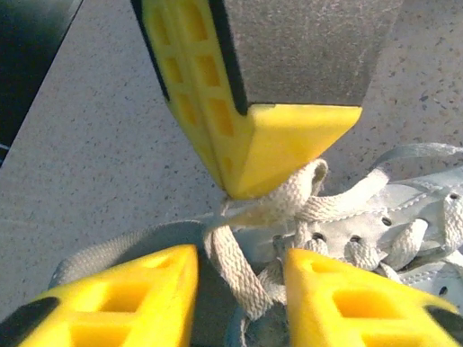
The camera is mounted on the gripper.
Robot, how far are your fingertips from the shoe at pixel (440, 234)? [cm] 6.9 cm
